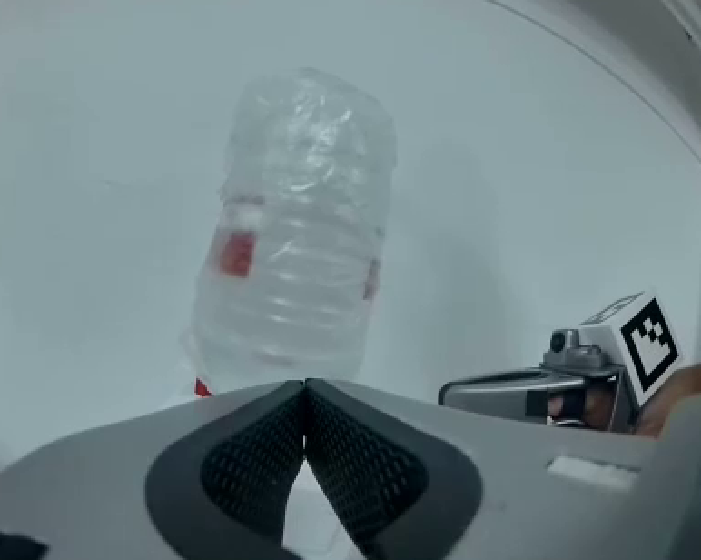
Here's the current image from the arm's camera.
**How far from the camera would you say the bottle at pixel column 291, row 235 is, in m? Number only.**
0.286

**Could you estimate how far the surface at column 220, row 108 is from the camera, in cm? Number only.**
52.0

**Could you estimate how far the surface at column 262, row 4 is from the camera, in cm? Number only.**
52.3

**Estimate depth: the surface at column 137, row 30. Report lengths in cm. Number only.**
45.5

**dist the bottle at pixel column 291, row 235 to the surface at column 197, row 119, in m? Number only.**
0.496

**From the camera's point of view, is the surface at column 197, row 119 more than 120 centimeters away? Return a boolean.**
false

